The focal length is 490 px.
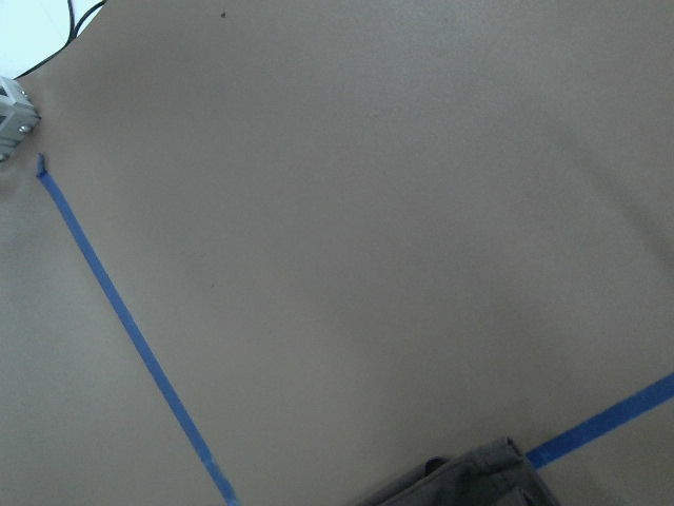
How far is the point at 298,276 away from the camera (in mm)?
300

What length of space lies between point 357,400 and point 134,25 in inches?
11.61

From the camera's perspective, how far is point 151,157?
33.7 centimetres

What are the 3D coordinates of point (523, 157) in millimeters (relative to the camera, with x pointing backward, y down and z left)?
(-255, -49, -97)

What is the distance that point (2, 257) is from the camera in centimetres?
38.9

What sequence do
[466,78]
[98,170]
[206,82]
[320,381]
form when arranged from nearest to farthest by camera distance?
[466,78]
[320,381]
[206,82]
[98,170]

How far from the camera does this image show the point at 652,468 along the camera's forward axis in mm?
235

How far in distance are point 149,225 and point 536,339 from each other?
0.847ft

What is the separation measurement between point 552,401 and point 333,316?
12.7cm

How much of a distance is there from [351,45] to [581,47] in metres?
0.124

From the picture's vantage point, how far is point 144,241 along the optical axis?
34.0 cm

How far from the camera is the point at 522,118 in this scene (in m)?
0.255

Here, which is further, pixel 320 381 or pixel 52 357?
pixel 52 357

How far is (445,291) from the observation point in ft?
0.884

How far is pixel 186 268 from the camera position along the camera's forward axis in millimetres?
329

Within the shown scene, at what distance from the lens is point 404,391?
27.7cm

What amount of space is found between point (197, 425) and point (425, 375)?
0.161m

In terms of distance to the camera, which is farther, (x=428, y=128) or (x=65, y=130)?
(x=65, y=130)

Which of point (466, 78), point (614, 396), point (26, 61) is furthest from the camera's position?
point (26, 61)

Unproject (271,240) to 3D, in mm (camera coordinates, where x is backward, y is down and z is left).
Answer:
(-307, -7, 42)

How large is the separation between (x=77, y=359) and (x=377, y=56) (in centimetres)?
30.2

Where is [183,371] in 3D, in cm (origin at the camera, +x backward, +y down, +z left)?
(-33.0, 8.2, 10.5)
